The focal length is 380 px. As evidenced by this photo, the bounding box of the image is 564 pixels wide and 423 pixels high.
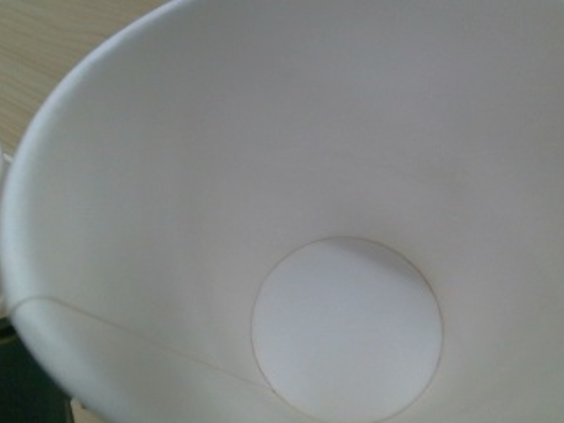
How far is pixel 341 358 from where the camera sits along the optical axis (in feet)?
0.355

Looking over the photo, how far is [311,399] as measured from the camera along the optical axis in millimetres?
106

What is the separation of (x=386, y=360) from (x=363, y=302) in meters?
0.017

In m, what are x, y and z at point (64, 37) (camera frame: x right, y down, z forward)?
(-0.151, -0.121, 0.272)

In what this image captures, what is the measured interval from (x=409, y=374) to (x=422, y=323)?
0.014 m

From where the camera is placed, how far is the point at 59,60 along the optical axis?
25.5cm

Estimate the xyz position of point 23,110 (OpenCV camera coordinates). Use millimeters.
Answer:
(-148, -58, 226)

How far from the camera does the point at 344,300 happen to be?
11.5cm

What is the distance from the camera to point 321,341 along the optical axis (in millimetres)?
111

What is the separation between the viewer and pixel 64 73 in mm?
244

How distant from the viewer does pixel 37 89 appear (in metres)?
0.237

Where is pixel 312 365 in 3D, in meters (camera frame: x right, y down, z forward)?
(0.009, 0.044, 0.108)

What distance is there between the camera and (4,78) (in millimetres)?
250

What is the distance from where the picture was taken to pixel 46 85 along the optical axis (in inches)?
9.38

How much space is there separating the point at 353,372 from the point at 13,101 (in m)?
0.246
